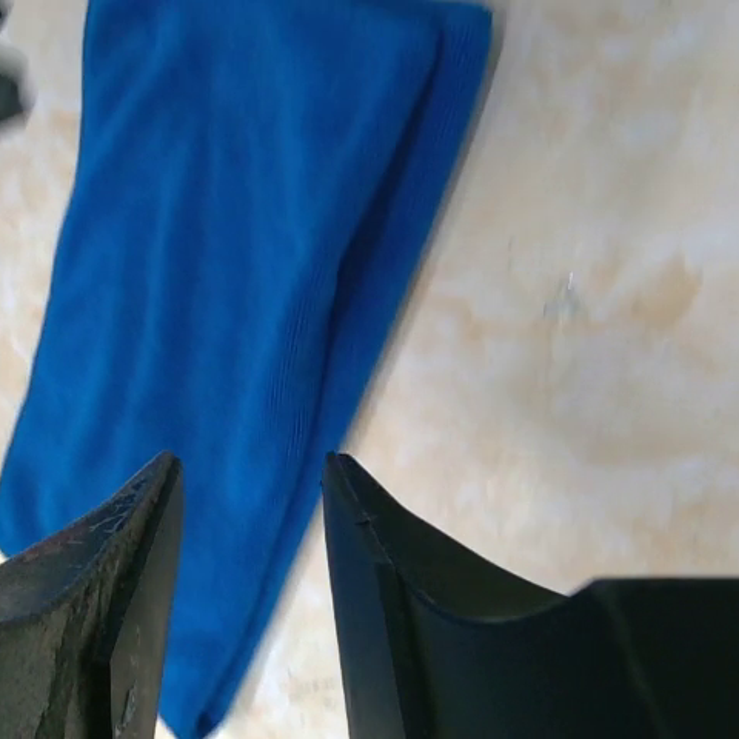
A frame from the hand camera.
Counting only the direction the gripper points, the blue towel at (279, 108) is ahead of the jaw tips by 0.137 meters.
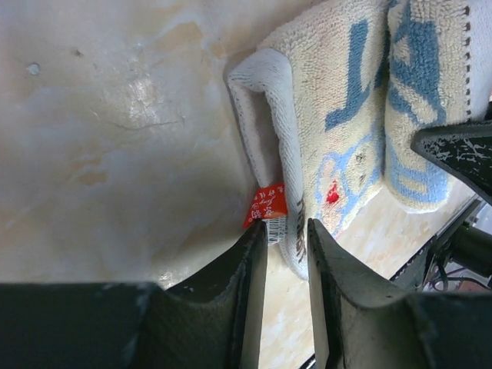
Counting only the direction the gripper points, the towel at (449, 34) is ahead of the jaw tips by 0.035 meters.
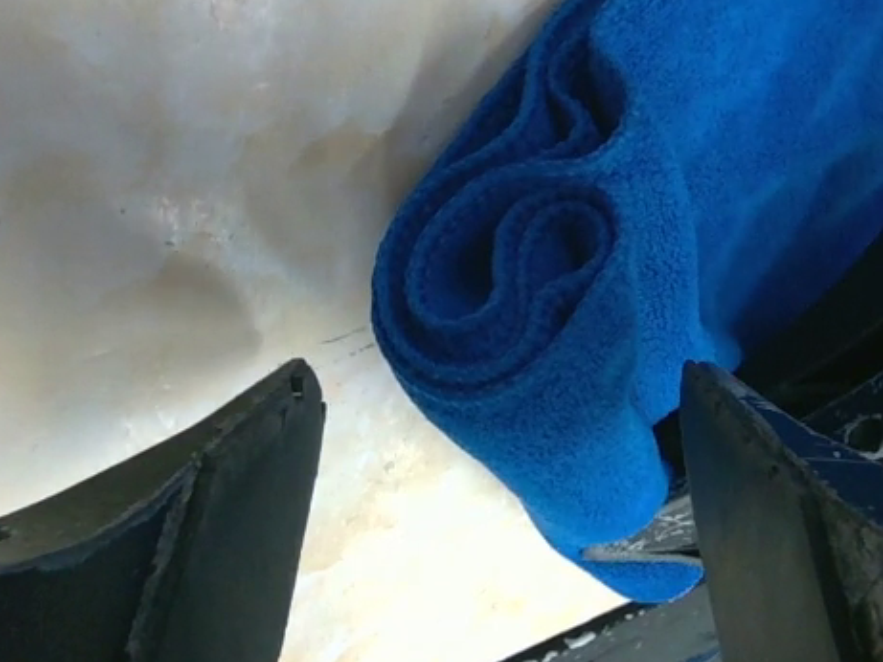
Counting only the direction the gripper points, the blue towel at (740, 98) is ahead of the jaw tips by 0.071 meters.
